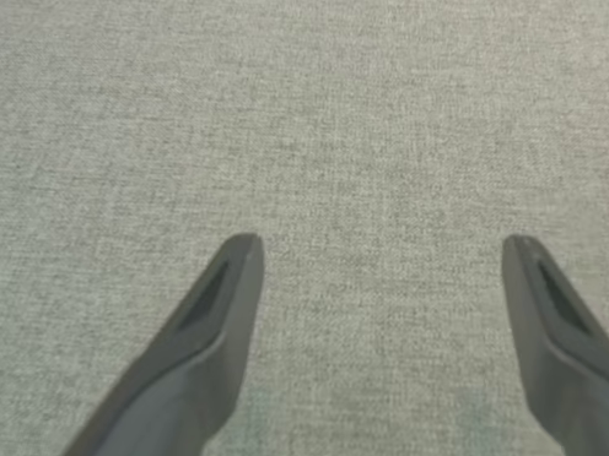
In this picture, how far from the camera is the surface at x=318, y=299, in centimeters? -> 14.0 cm
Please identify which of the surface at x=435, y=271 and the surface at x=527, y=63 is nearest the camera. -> the surface at x=435, y=271
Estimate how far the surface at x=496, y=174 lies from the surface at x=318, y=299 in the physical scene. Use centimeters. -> 6.2 cm
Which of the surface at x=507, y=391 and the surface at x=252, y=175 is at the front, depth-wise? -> the surface at x=507, y=391
